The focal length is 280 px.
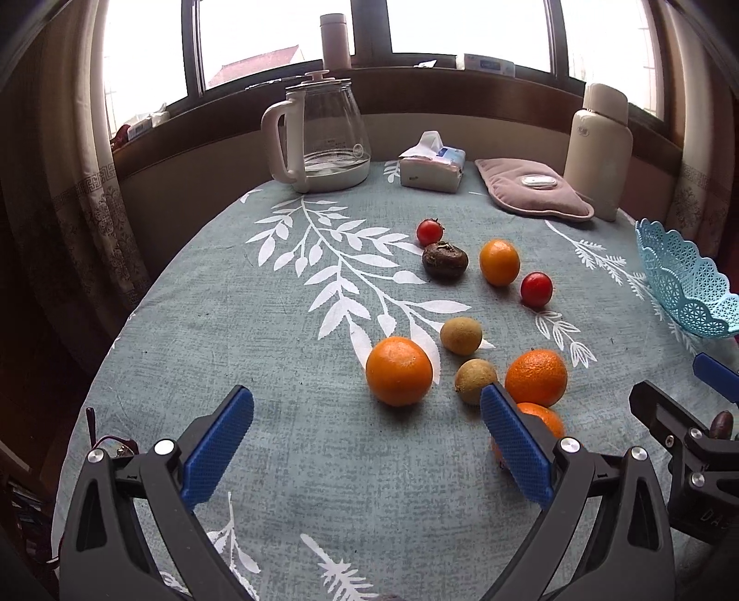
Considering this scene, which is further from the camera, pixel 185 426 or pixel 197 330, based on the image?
pixel 197 330

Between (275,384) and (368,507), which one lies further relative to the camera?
(275,384)

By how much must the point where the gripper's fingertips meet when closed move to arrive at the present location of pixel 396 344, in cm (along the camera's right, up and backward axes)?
(1.7, 1.3, -2.6)

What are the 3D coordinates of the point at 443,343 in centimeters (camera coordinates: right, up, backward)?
(5.2, -2.6, -18.6)

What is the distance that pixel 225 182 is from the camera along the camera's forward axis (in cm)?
63.9

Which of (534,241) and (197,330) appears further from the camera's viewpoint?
(534,241)

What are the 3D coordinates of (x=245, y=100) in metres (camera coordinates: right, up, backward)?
(-0.292, 0.493, -0.508)

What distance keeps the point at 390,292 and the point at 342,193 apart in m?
0.252

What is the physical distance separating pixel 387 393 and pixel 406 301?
96 millimetres

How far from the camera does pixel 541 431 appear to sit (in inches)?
2.87

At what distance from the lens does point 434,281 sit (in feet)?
0.808

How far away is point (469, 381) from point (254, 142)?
2.300ft

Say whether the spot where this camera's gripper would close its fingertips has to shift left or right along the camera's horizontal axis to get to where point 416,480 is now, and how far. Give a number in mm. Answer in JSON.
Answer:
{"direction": "right", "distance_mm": 26}

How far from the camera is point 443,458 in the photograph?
0.429 ft

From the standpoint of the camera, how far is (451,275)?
9.49 inches

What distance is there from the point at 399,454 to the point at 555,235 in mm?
322

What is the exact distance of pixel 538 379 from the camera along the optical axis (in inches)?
5.06

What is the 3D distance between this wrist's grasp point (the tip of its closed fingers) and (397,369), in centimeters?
2.3

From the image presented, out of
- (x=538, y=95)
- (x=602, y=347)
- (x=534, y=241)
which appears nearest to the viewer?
(x=602, y=347)

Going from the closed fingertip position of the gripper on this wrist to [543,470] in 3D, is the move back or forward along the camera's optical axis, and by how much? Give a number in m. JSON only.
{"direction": "back", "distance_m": 0.072}

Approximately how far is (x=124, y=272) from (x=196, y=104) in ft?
1.859

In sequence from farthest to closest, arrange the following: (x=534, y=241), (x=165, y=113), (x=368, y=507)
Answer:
1. (x=165, y=113)
2. (x=534, y=241)
3. (x=368, y=507)

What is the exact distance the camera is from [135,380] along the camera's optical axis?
166 mm

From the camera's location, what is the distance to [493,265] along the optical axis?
22.3 cm

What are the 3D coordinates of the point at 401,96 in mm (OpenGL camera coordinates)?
(78, 463, -504)

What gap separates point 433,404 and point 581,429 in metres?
0.101

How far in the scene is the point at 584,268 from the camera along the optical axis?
247 mm
